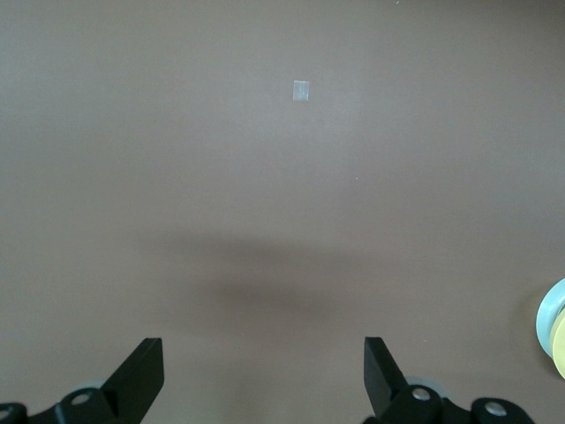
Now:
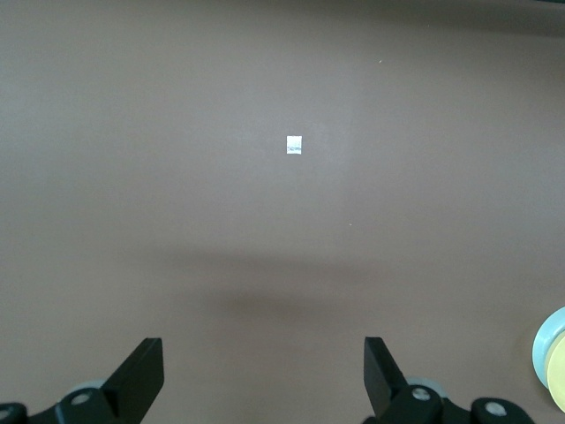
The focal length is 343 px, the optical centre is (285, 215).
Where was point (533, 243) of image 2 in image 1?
[548, 207]
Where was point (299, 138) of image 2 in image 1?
[307, 83]
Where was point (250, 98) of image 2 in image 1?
[256, 38]
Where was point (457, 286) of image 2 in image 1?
[464, 249]
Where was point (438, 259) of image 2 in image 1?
[446, 219]
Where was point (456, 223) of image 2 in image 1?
[468, 182]
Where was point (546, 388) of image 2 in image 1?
[550, 357]
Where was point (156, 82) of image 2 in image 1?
[156, 16]
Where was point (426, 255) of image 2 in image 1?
[434, 215]
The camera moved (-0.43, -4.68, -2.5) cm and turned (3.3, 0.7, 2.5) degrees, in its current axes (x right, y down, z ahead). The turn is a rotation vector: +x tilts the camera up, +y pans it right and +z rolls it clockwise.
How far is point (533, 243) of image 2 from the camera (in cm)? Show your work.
Same point in image 1: (548, 207)
Lens distortion: small
With the camera's turn undone = (548, 207) rotated by (-3.3, -0.7, -2.5) degrees = (541, 215)
Disparity in y = 215 - 243 = -28 px
Pixels from centre = 215 - 215 = 0 px
Depth = (focal length · move down - pixels from centre · move ahead) / disparity = (343 · (-4.68) - 0 · (-2.5)) / (-28) = (-1605.24 - 0) / (-28) = -1605.24 / (-28) = 57.3 cm
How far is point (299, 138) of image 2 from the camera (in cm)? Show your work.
Same point in image 1: (307, 83)
Lens distortion: small
With the camera's turn undone = (307, 83) rotated by (-3.3, -0.7, -2.5) degrees = (297, 105)
Disparity in y = 105 - 138 = -33 px
Pixels from centre = 105 - 215 = -110 px
Depth = (focal length · move down - pixels from centre · move ahead) / disparity = (343 · (-4.68) - (-110) · (-2.5)) / (-33) = (-1605.24 - 275) / (-33) = -1880.24 / (-33) = 57.0 cm
